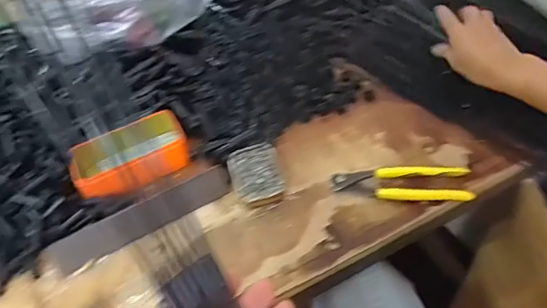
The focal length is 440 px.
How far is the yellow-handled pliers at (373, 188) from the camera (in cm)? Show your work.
Edge pixels: (333, 190), (467, 190)
True size parallel to the image plane ~ 16.7 cm
Size in the image = 467 - 333 = 134 px
Depth = focal length * true size / size in the image = 440 * 16.7 / 134 = 54.8 cm
